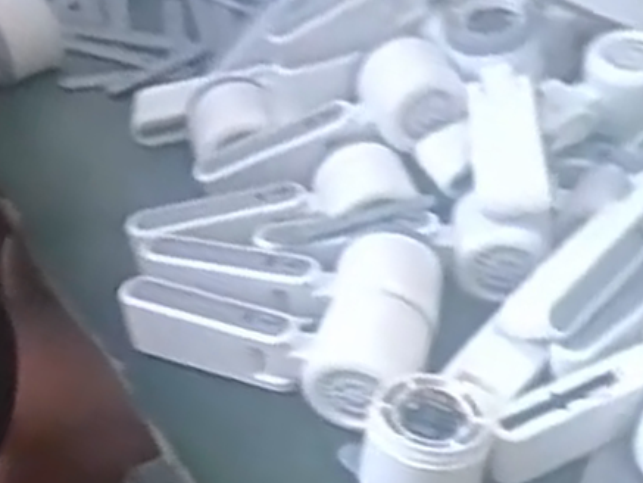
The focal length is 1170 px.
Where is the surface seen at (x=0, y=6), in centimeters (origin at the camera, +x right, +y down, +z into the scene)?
(-21.4, -15.6, 81.1)

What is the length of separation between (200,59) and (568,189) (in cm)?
30.0

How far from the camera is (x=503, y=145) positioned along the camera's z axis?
2.105ft

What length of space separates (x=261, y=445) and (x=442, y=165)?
0.199 meters

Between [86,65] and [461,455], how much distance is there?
0.447 meters

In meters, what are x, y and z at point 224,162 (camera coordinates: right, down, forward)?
(-0.057, -0.046, 0.702)

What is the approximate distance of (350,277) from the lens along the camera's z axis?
616 millimetres

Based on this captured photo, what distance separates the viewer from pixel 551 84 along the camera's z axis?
691mm

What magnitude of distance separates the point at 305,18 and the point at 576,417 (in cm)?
32.2

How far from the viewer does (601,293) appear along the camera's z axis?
1.919 feet

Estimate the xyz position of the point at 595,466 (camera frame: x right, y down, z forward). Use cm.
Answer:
(13.4, 11.0, 56.3)

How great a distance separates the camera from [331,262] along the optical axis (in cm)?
63.1

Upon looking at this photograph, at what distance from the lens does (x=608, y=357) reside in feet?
1.905

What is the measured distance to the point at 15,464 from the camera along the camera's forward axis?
1.121m

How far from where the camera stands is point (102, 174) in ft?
2.782

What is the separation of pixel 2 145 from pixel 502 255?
43.8cm

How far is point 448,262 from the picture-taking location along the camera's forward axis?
0.646 metres

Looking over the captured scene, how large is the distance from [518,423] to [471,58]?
0.794ft
